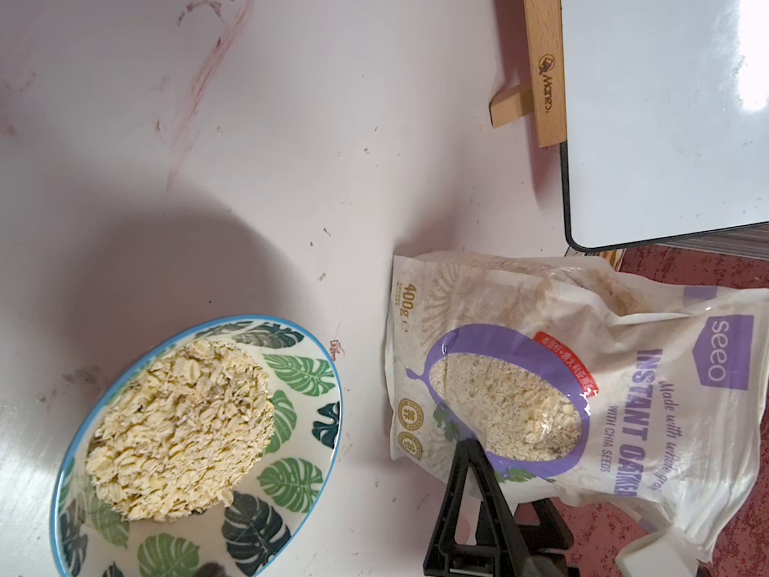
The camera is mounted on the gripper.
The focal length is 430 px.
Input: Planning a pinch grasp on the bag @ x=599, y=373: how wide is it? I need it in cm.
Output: 13.8cm
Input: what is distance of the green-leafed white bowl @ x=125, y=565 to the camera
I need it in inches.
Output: 6.6in
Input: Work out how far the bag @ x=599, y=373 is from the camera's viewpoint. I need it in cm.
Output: 23.1cm
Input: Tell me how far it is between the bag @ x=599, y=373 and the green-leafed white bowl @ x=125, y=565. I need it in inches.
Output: 9.3in
